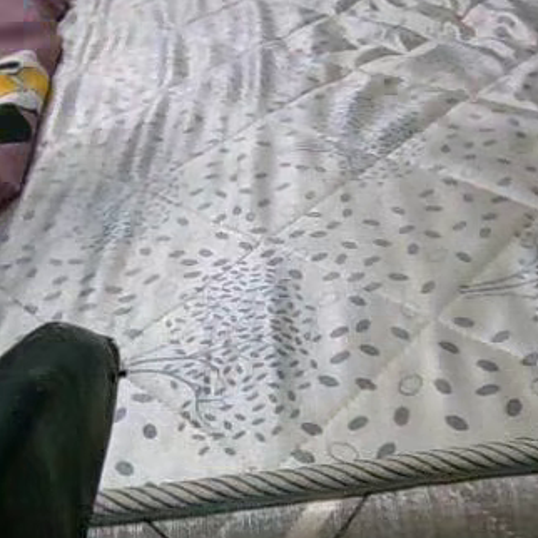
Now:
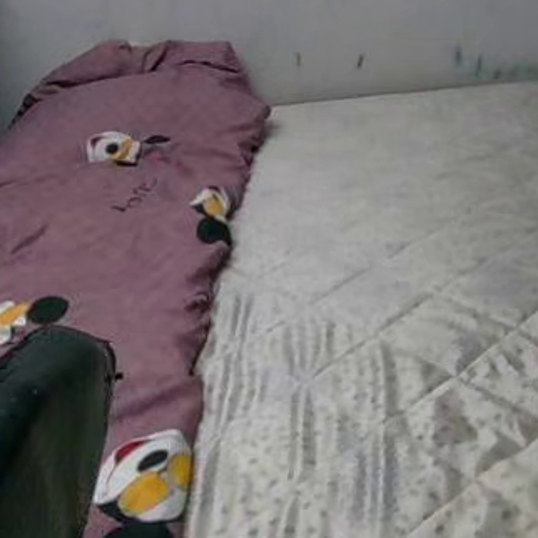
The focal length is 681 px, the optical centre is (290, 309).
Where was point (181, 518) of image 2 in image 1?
[36, 112]
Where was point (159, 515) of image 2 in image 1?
[8, 101]
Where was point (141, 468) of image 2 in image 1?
out of view
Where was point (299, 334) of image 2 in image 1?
[169, 3]
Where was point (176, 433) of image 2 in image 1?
[28, 53]
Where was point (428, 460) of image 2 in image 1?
[307, 60]
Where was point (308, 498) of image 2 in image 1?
[180, 95]
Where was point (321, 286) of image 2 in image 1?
out of view
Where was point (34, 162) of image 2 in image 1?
out of view
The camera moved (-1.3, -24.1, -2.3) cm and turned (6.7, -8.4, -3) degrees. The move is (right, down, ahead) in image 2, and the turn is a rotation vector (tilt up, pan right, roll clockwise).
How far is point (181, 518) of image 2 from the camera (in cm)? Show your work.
Same point in image 1: (36, 112)
Lens distortion: small
Without the rotation = (36, 112) rotated by (-6.7, 8.4, 3) degrees = (157, 193)
Shift in y = 193 − 518 = -325 px
Pixels from centre = 193 − 309 = -116 px
Depth = (focal length × move down − pixels from centre × move ahead) / shift = (681 × (-24.1) − (-116) × (-2.3)) / (-325) = (-16412.1 − 266.8) / (-325) = -16678.9 / (-325) = 51.3 cm
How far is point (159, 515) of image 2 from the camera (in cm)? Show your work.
Same point in image 1: (8, 101)
Lens distortion: small
Without the rotation = (8, 101) rotated by (-6.7, 8.4, 3) degrees = (133, 182)
Shift in y = 182 − 515 = -333 px
Pixels from centre = 182 − 309 = -127 px
Depth = (focal length × move down − pixels from centre × move ahead) / shift = (681 × (-24.1) − (-127) × (-2.3)) / (-333) = (-16412.1 − 292.1) / (-333) = -16704.2 / (-333) = 50.2 cm
